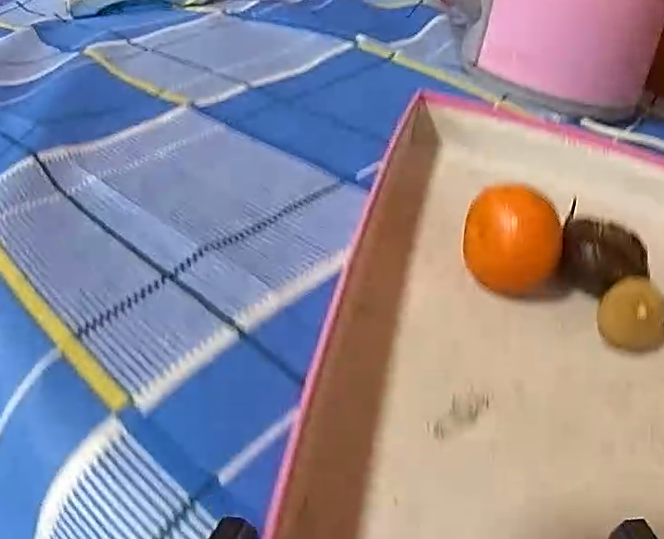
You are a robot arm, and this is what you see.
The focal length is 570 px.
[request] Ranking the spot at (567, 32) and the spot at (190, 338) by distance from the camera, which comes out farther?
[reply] The more distant is the spot at (567, 32).
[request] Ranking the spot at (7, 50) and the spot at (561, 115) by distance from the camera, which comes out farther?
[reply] The more distant is the spot at (7, 50).
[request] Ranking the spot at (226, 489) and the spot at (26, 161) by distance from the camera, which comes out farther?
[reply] The more distant is the spot at (26, 161).
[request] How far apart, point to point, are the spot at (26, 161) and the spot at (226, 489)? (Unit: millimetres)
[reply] ~222 mm
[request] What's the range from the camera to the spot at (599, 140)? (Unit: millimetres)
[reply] Depth: 286 mm.
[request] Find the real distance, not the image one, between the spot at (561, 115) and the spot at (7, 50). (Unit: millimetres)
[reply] They're about 467 mm apart.
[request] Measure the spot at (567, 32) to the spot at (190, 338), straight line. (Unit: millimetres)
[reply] Estimated: 311 mm.
